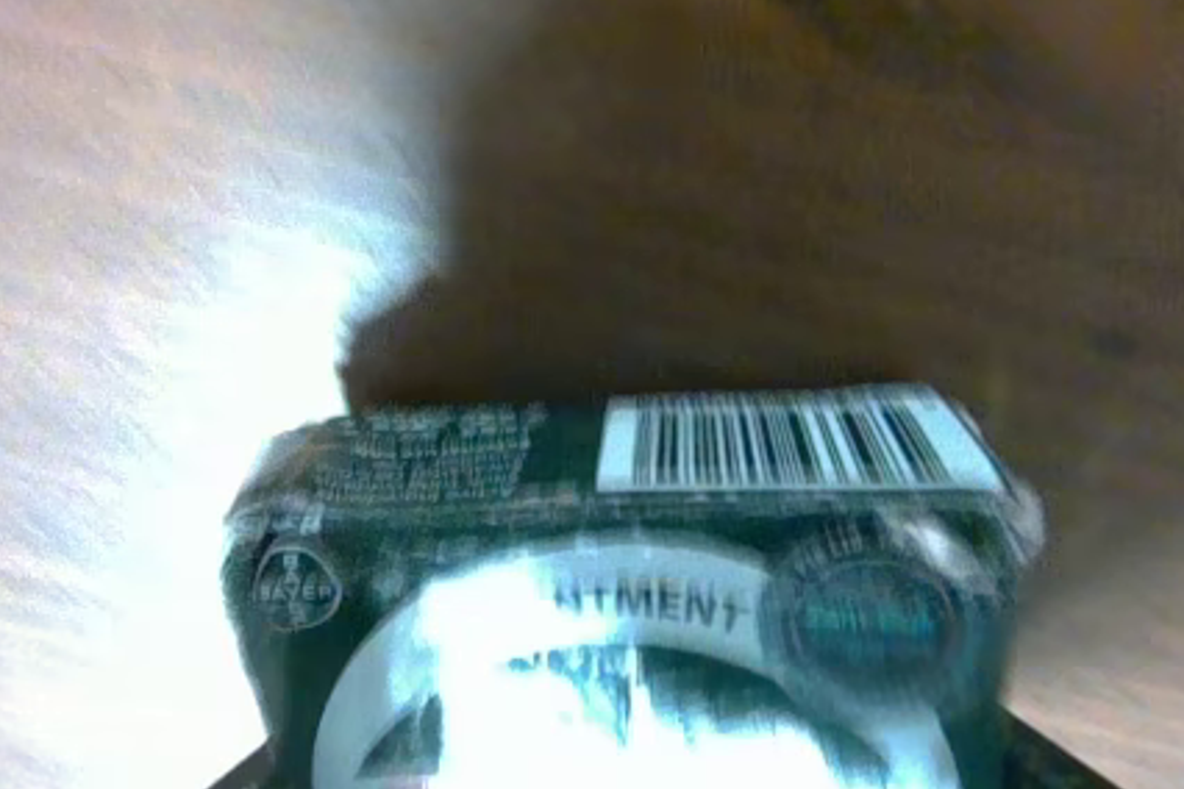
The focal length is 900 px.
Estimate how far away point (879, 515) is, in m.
0.068
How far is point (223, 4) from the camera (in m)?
0.077
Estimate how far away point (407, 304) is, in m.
0.088
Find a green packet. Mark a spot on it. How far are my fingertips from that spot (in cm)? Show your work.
Where the fingertips would meet: pixel (607, 782), depth ~ 9.5 cm
Green packet: pixel (626, 620), depth ~ 7.0 cm
Forward = object depth - fingertip depth = 7.0 - 9.5 = -2.5 cm
Right of the fingertips ~ 0.2 cm
Down from the fingertips ~ -2.2 cm
Total distance = sqrt(forward**2 + right**2 + down**2) = sqrt((-2.5)**2 + 0.2**2 + (-2.2)**2) = 3.3 cm
